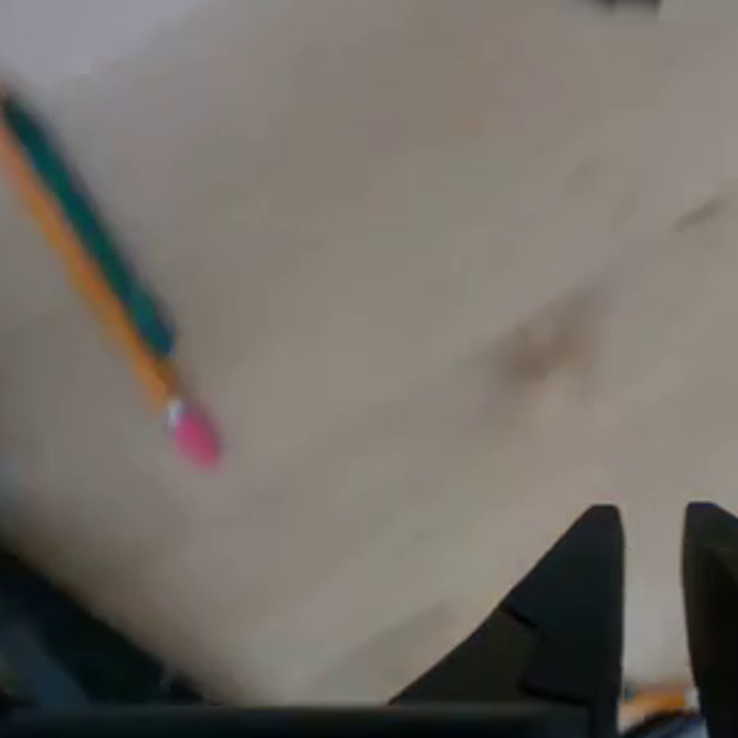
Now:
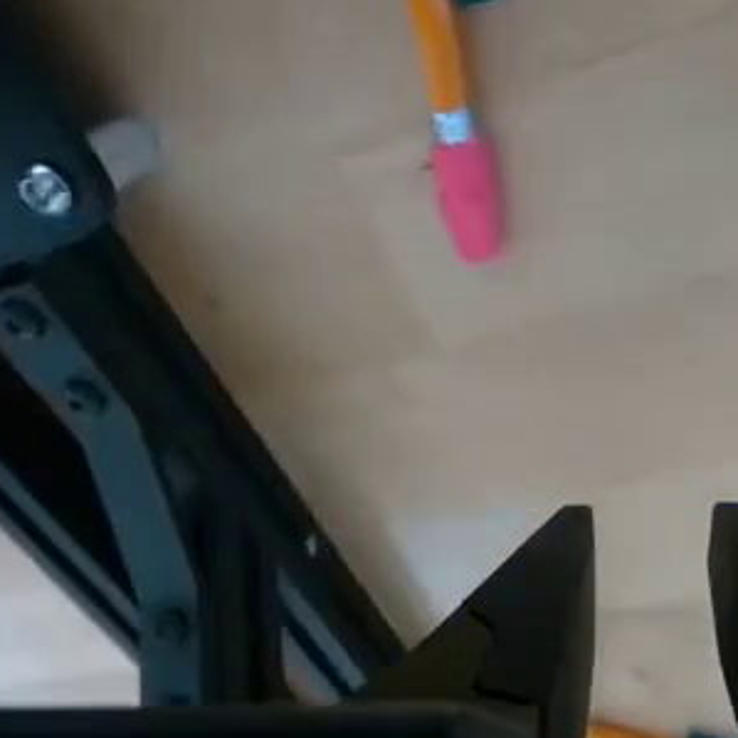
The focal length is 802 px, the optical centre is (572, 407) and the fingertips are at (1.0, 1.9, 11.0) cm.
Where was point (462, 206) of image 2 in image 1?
[193, 444]
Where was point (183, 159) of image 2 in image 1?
[24, 473]
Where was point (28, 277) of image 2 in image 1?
out of view
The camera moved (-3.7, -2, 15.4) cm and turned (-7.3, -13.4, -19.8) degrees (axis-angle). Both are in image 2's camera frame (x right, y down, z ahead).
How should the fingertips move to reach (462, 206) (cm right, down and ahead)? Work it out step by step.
Match in image 1: (193, 444)
Lens distortion: small
Without the rotation = (193, 444) rotated by (7.3, 13.4, 19.8) degrees = (423, 253)
Disparity in y = 253 - 206 = 47 px
Pixels from centre = 253 - 407 = -154 px
Depth = (focal length × move down - pixels from centre × move ahead) / disparity = (802 × (-2) - (-154) × 15.4) / 47 = (-1604 - (-2371.6)) / 47 = 767.6 / 47 = 16.3 cm
Right of the camera = (x - centre x) × depth / focal length = (462 - 572) × 16.3 / 802 = -2.2 cm
Down from the camera = (y - centre y) × depth / focal length = (206 - 407) × 16.3 / 802 = -4.1 cm
Offset = (right, down, depth) - fingertips = (-2.2, -4.1, 16.3) - (1.0, 1.9, 11.0) = (-3.2, -6.0, 5.3) cm
Between the fingers? no
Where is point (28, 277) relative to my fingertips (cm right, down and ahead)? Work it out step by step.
Match in image 1: out of view, so can't triangulate
Estimated depth ≈ 15.7 cm
Right of the camera ≈ -10.8 cm
Down from the camera ≈ -2.6 cm
Offset = (right, down, depth) - fingertips = (-10.8, -2.6, 15.7) - (1.0, 1.9, 11.0) = (-11.8, -4.5, 4.7) cm
Between the fingers? no
